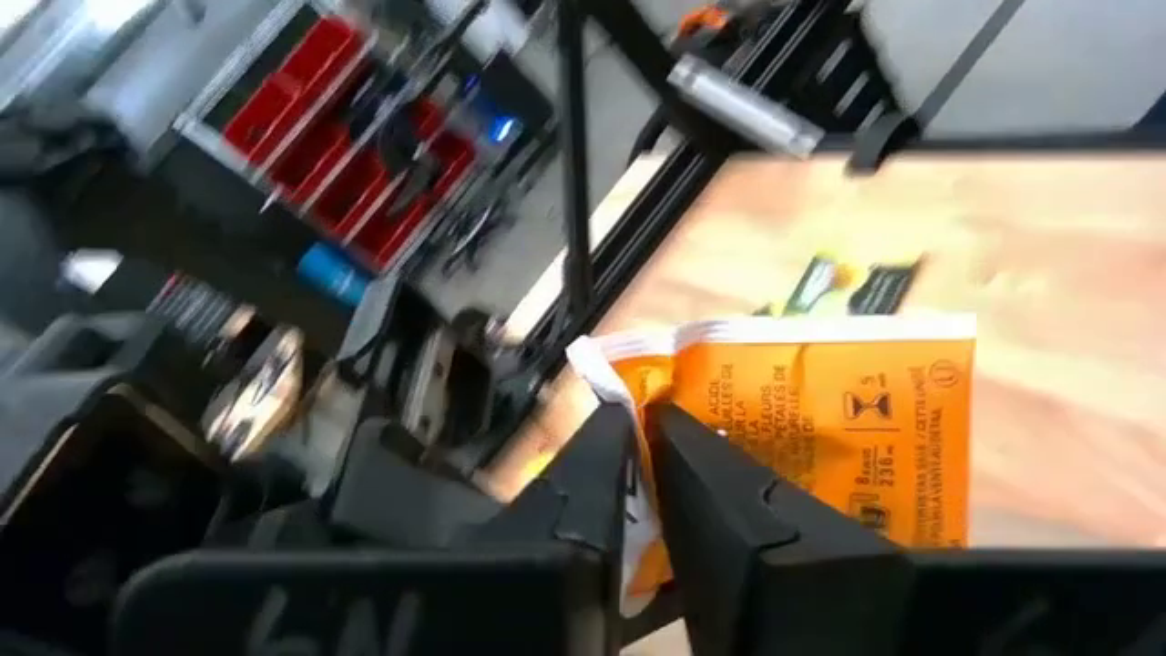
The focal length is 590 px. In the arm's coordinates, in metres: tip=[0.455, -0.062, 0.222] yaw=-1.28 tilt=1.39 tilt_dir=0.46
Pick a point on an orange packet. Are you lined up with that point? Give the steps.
Orange packet: at (835, 392)
Where the gripper would land if lowered straight down: (642, 436)
Gap right in the image ≈ 0.031 m
Gap up in the image ≈ 0.003 m
Image right, in the arm's axes = (cos(yaw), sin(yaw)) = (cos(-1.28), sin(-1.28)) = (0.287, -0.958)
Image up, in the arm's axes = (-sin(yaw), cos(yaw)) = (0.958, 0.287)
Move = gap right · image right + gap up · image up = 0.031 · (0.287, -0.958) + 0.003 · (0.958, 0.287) = (0.012, -0.029) m
New position = tip + move = (0.455, -0.062) + (0.012, -0.029) = (0.467, -0.091) m
Distance to move = √(0.012² + (-0.029)²) = 0.031 m
Lined up (within 0.02 m)? 0.031 ≥ 0.02, so no
